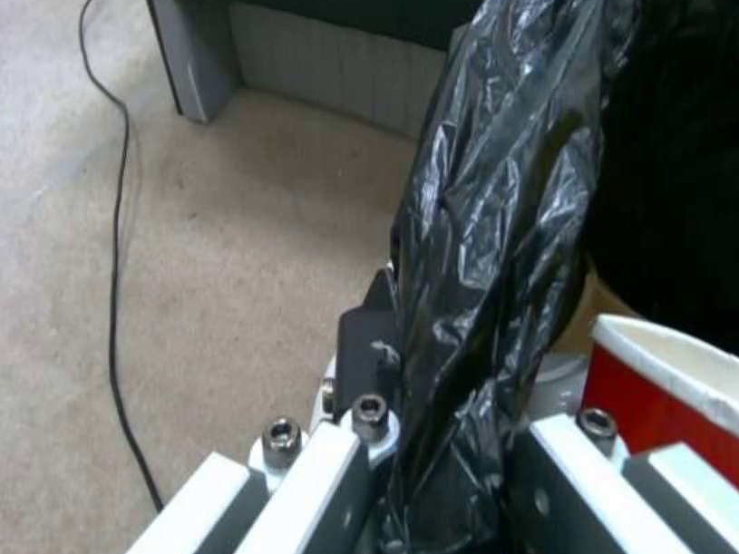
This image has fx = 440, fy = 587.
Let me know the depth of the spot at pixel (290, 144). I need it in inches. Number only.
29.7
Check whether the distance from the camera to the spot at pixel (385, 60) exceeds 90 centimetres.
No
